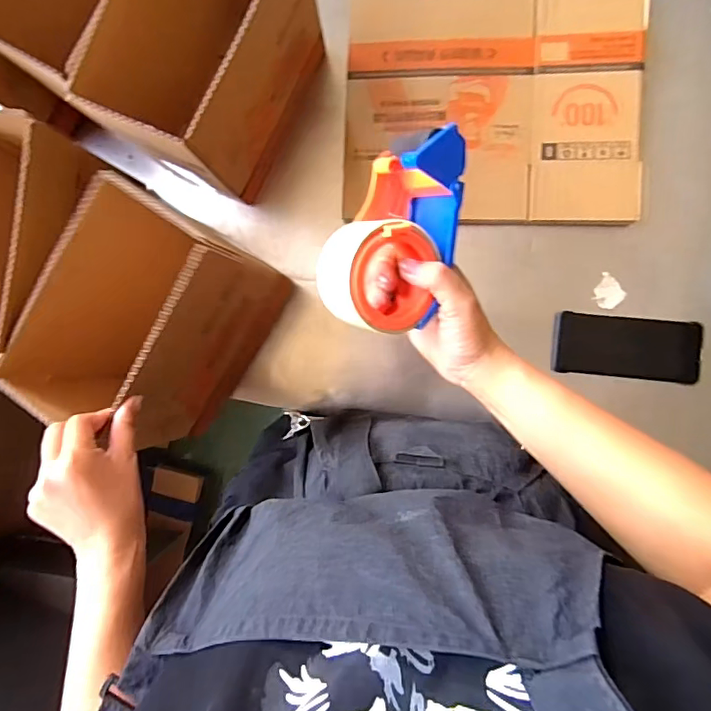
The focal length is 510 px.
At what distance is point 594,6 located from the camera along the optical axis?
24.76 inches

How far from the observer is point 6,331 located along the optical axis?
463 mm

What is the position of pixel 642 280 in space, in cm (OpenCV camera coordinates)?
(34.7, -9.4, 64.6)

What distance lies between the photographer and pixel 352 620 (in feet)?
0.762

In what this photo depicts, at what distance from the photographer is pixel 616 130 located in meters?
0.631

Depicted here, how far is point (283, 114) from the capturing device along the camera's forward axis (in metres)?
0.620

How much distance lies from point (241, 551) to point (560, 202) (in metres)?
0.552

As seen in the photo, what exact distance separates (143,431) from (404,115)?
0.491 m

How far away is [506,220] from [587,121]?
150mm

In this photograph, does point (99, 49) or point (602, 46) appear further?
point (602, 46)

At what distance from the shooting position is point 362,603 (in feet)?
0.782

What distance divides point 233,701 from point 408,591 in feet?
0.282

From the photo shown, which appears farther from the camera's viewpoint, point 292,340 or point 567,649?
point 292,340

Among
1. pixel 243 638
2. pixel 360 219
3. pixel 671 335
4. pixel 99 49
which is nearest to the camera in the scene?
pixel 243 638

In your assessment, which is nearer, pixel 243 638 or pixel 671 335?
pixel 243 638

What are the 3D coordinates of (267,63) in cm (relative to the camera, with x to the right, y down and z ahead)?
(-9.4, -30.7, 52.0)

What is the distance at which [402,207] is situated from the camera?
419 mm

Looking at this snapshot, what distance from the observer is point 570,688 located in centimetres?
18.3

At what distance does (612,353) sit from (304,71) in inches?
20.57

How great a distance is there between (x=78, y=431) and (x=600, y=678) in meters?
0.381

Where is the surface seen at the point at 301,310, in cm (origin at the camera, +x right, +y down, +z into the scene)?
(-7.3, -6.1, 67.1)

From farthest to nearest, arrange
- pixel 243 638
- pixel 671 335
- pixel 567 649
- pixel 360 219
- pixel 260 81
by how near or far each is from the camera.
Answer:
pixel 671 335 > pixel 260 81 > pixel 360 219 > pixel 243 638 > pixel 567 649

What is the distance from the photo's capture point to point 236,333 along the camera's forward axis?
1.929 feet
